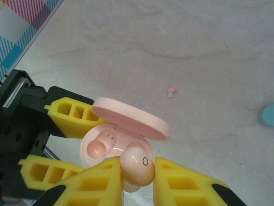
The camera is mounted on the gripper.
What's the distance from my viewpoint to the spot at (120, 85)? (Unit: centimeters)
About 42.9 centimeters.
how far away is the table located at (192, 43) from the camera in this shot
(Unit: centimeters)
About 40.7 centimeters.
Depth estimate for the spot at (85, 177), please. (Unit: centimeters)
About 6.9 centimeters.
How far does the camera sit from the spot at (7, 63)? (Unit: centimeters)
About 58.8 centimeters.
